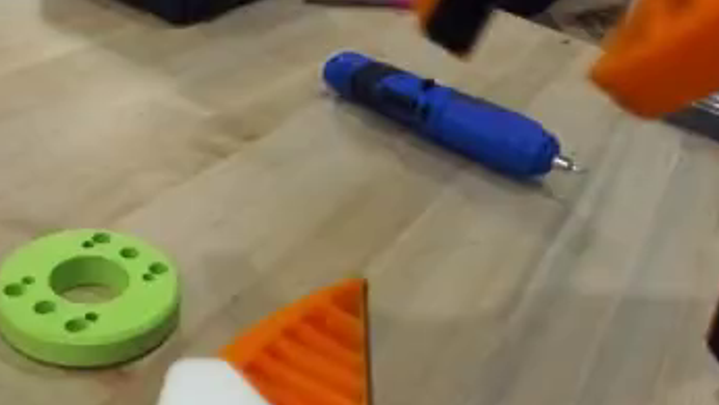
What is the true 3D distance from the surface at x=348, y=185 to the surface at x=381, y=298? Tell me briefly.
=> About 4.8 inches, straight-line.
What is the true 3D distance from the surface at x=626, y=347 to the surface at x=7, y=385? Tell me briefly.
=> About 13.5 inches, straight-line.
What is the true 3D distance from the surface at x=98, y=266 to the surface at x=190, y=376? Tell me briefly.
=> About 10.1 inches, straight-line.
